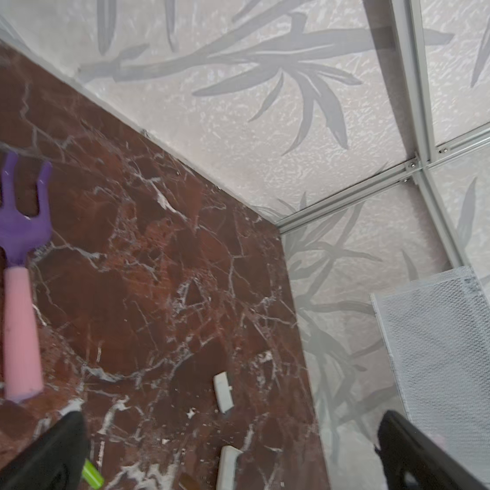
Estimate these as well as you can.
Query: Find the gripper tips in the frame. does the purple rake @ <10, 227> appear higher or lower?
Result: Higher.
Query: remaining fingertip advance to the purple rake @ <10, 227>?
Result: Around 19.6 centimeters.
